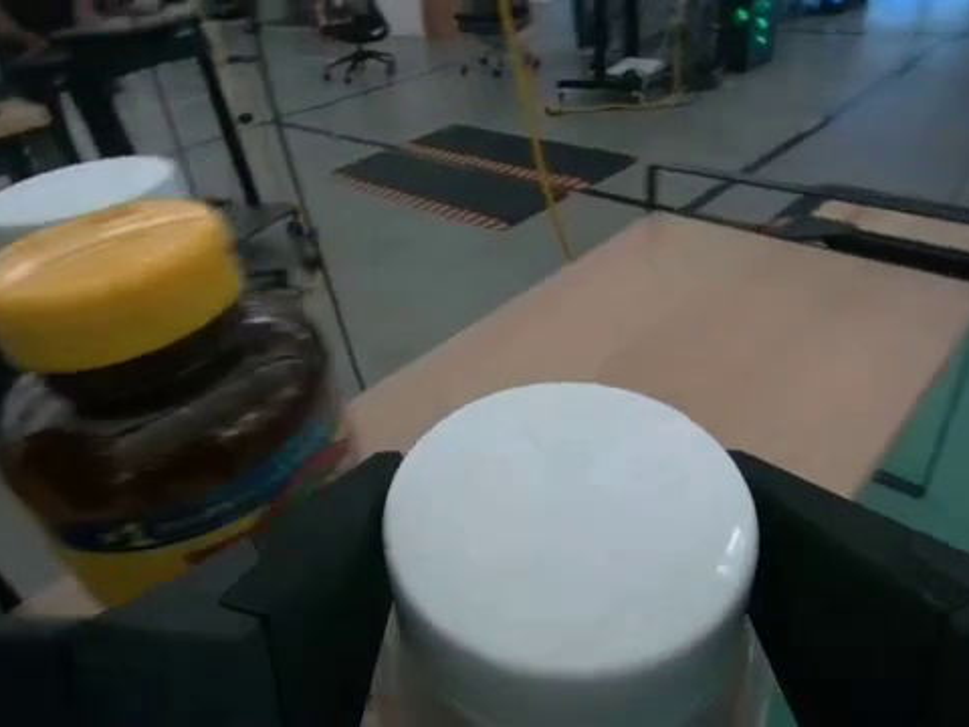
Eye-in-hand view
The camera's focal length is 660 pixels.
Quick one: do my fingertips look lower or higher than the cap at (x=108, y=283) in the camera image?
lower
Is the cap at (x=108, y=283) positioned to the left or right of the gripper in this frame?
left
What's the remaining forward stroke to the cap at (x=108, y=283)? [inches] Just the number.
0.9
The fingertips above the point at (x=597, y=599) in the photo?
yes
